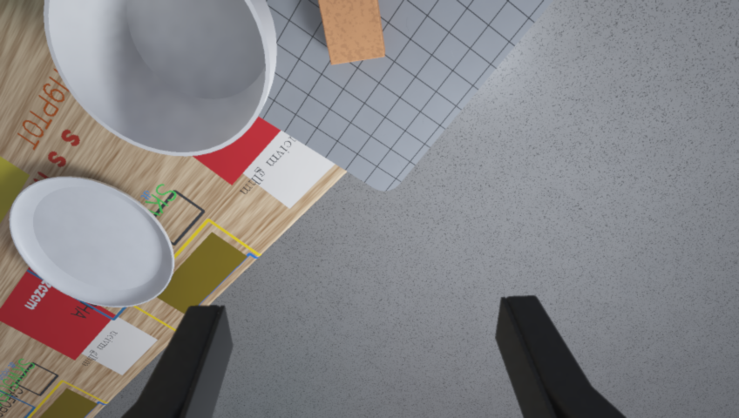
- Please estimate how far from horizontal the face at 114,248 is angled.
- Roughly 0°
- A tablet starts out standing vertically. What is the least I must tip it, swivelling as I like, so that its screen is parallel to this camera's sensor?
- Roughly 58°
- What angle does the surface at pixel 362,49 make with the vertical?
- Roughly 90°
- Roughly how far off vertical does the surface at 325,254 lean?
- Roughly 90°
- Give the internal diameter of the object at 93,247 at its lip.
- Roughly 6.2 in
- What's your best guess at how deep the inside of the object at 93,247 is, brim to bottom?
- Roughly 0.4 in
